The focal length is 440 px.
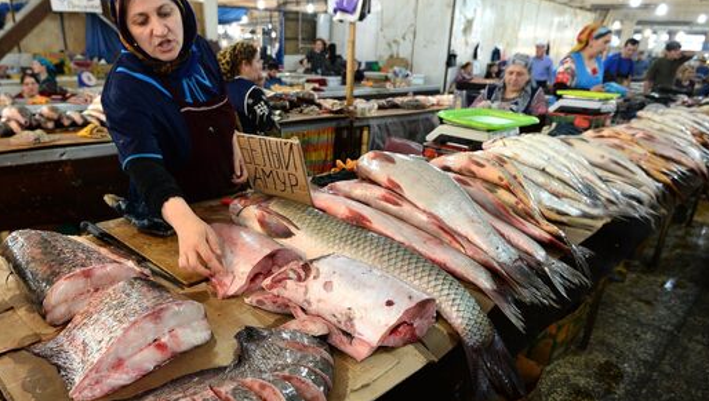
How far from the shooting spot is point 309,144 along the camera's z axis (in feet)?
19.8

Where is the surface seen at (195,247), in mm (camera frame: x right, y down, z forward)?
(-528, 155, 1428)

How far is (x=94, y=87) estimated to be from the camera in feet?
30.0

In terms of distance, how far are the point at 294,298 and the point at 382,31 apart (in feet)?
48.4

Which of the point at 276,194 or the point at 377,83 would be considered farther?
the point at 377,83

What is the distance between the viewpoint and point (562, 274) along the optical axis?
1.93m

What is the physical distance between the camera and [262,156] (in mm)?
1964

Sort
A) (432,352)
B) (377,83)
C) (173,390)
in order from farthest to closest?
(377,83), (432,352), (173,390)

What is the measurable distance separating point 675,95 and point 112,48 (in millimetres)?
13606

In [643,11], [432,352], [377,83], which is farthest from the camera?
[643,11]

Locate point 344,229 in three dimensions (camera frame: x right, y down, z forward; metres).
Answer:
(-0.04, 0.12, 1.78)

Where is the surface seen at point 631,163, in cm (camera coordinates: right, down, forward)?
(192, -26, 315)

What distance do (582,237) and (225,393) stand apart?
6.28 feet

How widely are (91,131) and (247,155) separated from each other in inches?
134

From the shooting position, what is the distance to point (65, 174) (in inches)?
167

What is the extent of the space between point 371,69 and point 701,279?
10225mm

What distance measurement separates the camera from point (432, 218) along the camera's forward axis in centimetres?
198

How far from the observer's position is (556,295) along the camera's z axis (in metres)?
1.87

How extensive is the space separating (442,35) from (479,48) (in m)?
1.91

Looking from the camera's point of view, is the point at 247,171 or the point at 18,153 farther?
the point at 18,153

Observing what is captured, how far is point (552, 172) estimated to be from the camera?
8.76ft

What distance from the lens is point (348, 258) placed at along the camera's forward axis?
152 cm

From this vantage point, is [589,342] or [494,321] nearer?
[494,321]
